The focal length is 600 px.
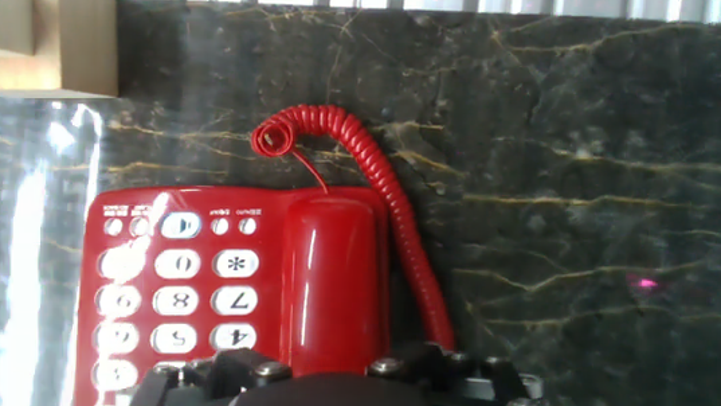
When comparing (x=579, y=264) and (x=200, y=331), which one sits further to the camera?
(x=579, y=264)

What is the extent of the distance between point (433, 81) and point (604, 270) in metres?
0.137

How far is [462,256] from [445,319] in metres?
0.035

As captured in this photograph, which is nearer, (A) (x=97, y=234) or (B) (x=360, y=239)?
(B) (x=360, y=239)

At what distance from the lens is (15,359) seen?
355 millimetres

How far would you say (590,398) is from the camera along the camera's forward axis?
1.124 ft

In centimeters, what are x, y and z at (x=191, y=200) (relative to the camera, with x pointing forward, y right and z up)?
(31.4, -8.8, 0.1)

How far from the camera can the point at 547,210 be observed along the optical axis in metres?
0.331

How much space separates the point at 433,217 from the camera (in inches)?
13.16

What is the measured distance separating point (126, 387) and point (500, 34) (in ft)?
0.866

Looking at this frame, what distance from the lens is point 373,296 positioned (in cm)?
29.7

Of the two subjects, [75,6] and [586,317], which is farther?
[586,317]

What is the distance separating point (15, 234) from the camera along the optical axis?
1.140ft

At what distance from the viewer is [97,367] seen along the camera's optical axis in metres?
0.308

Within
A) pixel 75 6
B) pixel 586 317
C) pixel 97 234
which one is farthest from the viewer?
pixel 586 317

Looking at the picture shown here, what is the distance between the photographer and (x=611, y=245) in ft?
1.087

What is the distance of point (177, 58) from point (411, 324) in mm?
197

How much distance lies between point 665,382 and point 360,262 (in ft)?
0.606

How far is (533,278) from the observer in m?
0.336

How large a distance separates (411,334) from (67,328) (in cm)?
19.9

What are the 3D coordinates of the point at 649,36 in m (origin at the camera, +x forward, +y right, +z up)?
(0.317, 0.149, 0.086)

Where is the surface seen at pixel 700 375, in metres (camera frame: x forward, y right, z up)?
(0.338, 0.183, -0.093)

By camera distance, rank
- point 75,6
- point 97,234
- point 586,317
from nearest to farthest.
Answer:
point 75,6 < point 97,234 < point 586,317
